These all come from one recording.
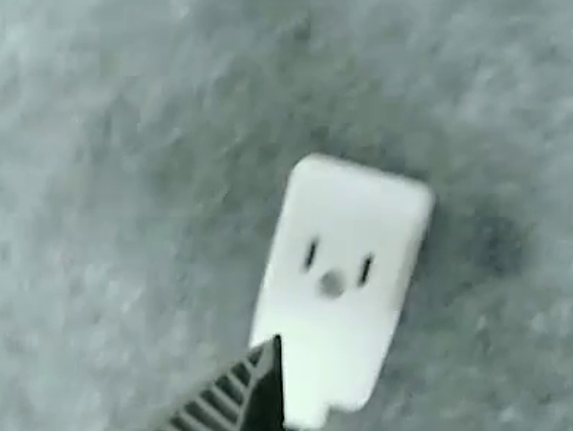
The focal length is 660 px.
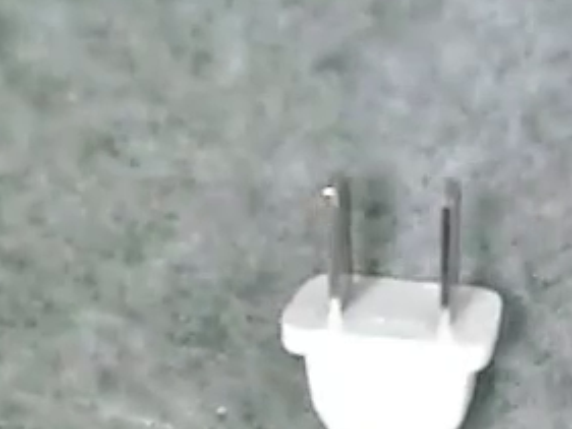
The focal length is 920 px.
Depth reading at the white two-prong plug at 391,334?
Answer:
10.0 cm
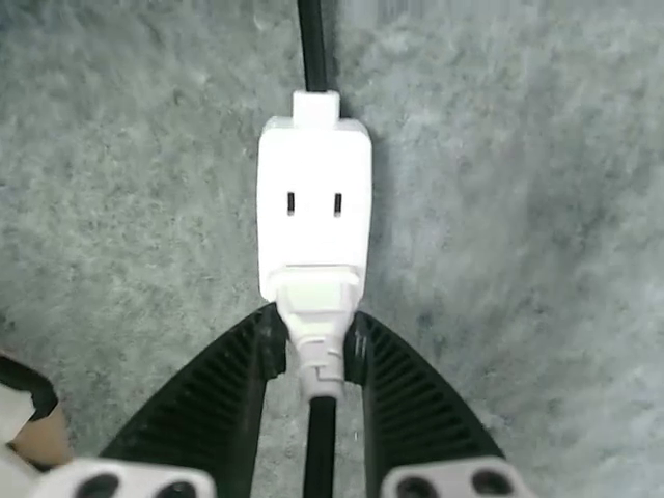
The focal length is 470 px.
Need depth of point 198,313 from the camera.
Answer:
15.4 cm
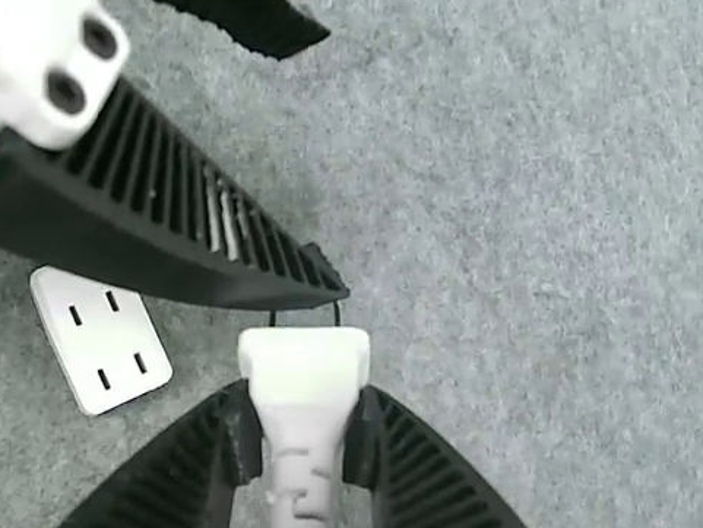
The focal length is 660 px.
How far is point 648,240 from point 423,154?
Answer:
15.1 cm
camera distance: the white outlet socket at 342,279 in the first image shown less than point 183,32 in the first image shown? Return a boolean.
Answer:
True
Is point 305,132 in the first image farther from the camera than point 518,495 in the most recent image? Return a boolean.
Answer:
False
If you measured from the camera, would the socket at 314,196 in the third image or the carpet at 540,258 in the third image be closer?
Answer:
The socket
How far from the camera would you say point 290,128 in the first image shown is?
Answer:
16.2 cm
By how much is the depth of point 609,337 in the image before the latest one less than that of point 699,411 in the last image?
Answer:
22.3 cm
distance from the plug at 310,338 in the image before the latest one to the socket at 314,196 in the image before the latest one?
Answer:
3.4 cm
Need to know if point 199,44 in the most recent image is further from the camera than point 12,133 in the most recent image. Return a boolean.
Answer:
True
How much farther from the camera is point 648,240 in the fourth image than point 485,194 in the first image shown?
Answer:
21.9 cm
